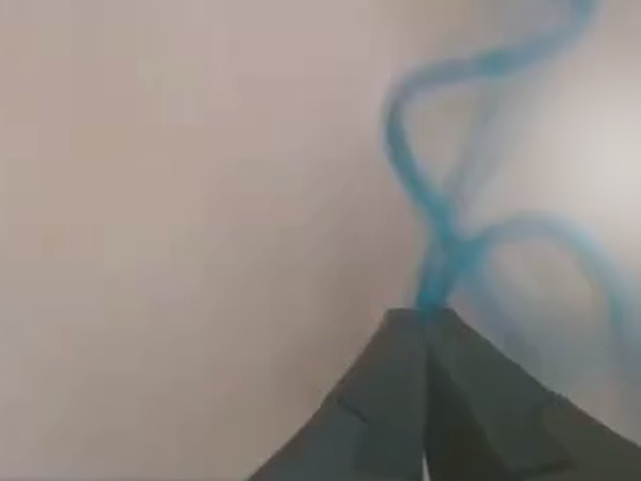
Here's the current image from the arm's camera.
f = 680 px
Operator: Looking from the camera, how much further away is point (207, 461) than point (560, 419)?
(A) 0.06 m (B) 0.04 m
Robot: B
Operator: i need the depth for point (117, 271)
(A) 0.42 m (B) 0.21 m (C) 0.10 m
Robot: C
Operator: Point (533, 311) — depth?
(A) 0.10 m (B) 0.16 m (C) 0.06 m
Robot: A
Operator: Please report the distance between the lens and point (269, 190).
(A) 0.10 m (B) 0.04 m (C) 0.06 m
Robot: A
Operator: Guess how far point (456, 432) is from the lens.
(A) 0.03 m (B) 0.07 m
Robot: B
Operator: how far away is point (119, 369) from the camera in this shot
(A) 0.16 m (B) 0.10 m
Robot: B
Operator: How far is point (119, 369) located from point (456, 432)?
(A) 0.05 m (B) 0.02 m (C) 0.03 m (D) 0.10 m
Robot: A
